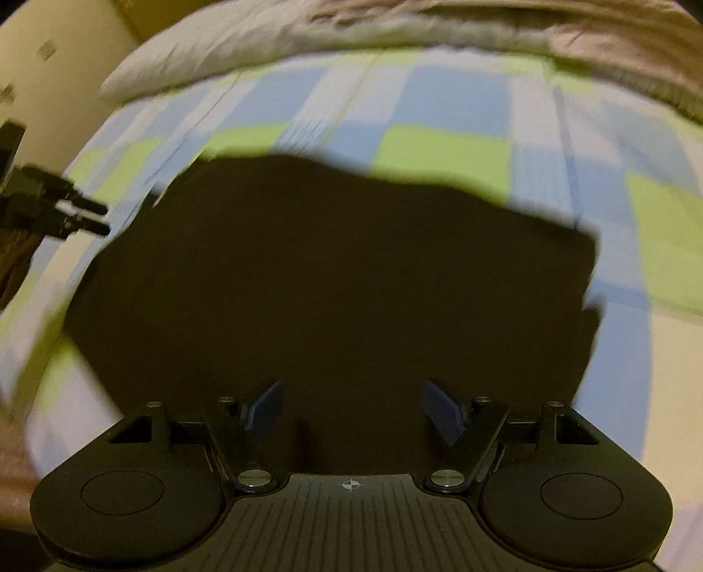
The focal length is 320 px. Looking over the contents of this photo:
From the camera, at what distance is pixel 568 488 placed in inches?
1.86

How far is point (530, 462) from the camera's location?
0.06 metres

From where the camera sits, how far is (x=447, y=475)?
0.195 ft

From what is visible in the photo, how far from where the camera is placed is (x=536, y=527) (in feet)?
0.13

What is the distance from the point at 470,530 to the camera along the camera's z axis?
0.04 meters

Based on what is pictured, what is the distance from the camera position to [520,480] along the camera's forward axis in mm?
53

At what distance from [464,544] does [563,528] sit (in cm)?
1.9

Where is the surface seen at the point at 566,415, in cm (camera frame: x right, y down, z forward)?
(6.3, 3.0, 7.4)

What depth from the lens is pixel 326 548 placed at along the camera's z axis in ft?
0.14

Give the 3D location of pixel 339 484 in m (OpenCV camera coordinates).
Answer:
(-0.001, 0.034, 0.059)

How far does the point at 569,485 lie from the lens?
0.05m

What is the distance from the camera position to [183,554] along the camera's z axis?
3.7 centimetres

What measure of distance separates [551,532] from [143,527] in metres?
0.07

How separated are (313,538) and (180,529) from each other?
0.90 inches

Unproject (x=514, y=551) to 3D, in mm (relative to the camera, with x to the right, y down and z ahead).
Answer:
(28, 39, 37)

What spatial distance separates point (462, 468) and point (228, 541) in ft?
0.16
